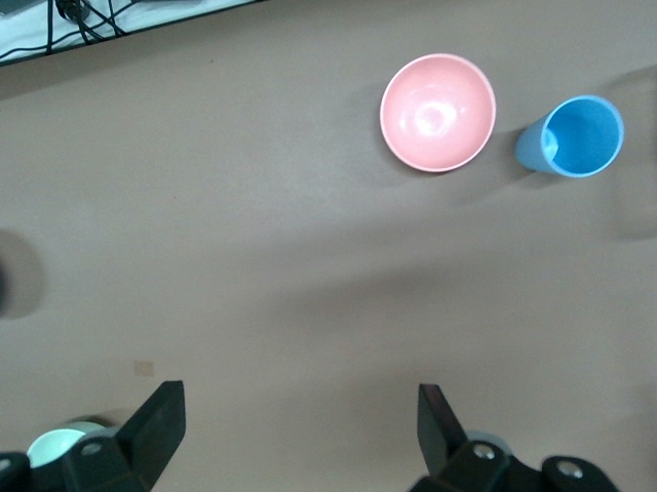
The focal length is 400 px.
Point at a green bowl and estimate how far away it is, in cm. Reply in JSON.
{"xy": [56, 446], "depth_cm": 58.5}
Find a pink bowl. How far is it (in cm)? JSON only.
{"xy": [439, 112], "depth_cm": 50.8}
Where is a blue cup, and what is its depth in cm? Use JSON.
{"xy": [572, 135], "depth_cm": 48.1}
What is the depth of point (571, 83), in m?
0.51
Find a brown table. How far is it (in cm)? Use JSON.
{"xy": [258, 236], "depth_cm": 55.7}
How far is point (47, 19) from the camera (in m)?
0.53
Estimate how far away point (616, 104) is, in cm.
50.9
